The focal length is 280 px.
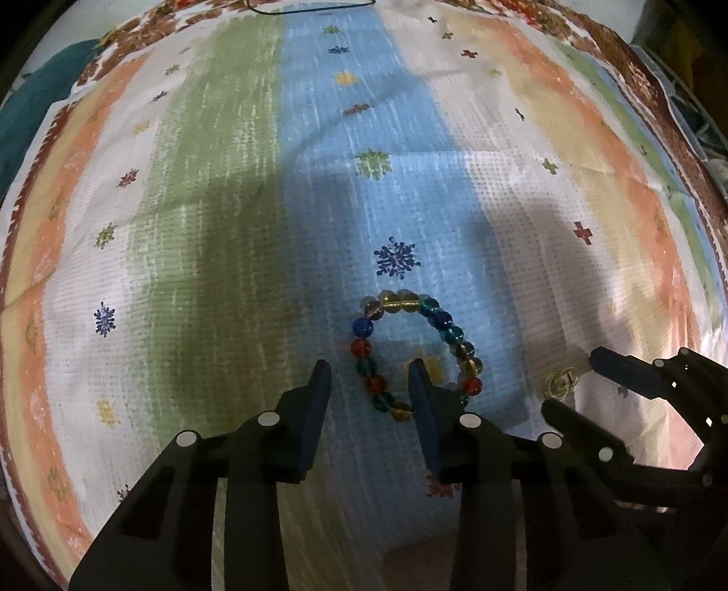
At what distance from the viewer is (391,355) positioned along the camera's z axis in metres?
0.129

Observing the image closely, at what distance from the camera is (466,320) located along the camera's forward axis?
135mm

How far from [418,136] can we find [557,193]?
10.8 cm

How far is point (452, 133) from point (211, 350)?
7.75 inches

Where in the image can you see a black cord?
[309,6]

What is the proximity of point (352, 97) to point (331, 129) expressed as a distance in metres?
0.044

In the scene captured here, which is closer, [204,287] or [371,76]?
[204,287]

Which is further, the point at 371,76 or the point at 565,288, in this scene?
the point at 371,76

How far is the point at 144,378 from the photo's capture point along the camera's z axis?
0.111 m

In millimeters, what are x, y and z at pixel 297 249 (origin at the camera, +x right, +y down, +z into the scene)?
(-36, -25, 137)

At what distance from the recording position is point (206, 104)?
0.161m

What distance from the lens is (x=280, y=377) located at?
0.121 metres

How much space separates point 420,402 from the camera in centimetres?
9.6

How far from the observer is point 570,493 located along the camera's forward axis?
44mm

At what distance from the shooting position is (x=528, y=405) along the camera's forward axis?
0.413ft

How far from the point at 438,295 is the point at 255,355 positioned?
94 millimetres

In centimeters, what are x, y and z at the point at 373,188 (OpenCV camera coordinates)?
(0.3, -6.2, 14.8)

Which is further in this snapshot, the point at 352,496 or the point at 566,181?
the point at 566,181
